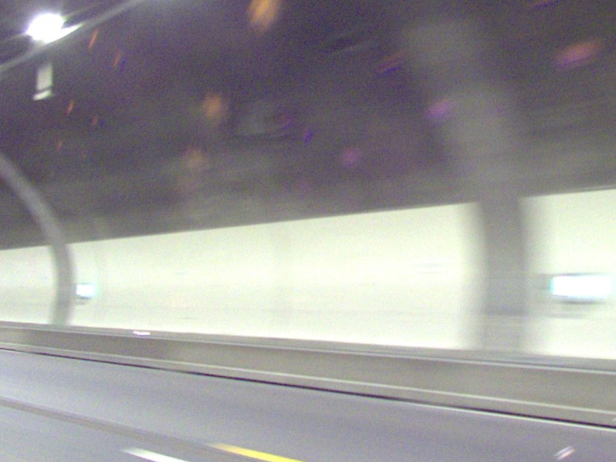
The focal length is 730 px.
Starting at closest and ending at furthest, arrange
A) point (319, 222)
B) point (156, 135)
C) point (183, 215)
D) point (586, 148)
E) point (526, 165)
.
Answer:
1. point (586, 148)
2. point (526, 165)
3. point (319, 222)
4. point (156, 135)
5. point (183, 215)

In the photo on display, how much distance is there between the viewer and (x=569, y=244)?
517 inches

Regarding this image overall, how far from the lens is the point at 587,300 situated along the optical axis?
12814 mm

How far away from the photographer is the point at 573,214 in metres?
13.0

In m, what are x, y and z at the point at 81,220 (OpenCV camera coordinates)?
(-7.65, -0.30, 26.44)

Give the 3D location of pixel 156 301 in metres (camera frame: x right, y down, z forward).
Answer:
(-4.77, 2.20, 24.06)

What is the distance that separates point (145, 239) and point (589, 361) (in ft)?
50.9

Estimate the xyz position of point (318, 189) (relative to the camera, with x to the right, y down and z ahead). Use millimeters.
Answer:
(274, -929, 17558)

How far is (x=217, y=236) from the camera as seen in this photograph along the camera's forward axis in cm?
2117

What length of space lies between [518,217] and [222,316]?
1013 centimetres

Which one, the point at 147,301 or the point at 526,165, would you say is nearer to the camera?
the point at 526,165

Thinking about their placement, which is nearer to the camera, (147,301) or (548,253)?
(548,253)

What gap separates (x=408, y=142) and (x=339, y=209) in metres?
2.99

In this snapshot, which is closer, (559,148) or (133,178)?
(559,148)

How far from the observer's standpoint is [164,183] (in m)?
21.8

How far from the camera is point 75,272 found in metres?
28.3

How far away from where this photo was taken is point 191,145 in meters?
19.8

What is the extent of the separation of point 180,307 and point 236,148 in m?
6.32

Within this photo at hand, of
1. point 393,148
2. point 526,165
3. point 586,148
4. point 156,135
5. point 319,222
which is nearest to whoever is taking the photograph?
point 586,148

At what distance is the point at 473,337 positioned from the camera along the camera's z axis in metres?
14.6

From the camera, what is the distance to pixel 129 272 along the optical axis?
998 inches

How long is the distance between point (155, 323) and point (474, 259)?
12.4 meters

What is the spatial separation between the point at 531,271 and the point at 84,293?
18.7 meters
